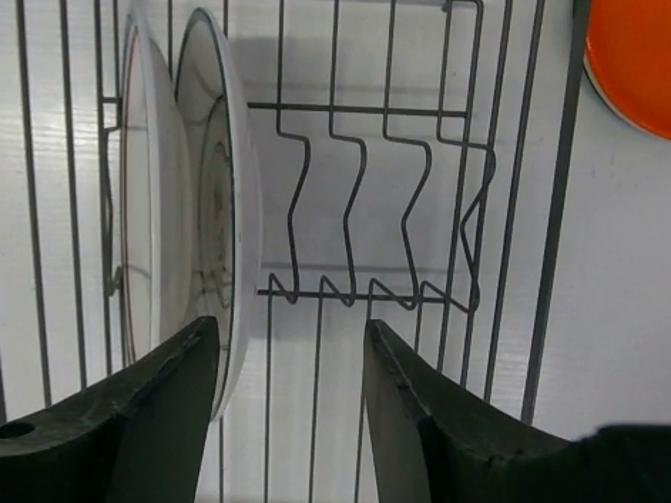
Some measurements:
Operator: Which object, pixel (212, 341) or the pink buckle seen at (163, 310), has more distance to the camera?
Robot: I can't tell, because I don't see any pink buckle.
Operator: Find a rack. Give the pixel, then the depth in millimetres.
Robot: (512, 180), 333 millimeters
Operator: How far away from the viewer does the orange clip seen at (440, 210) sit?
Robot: The camera can't see the orange clip from here.
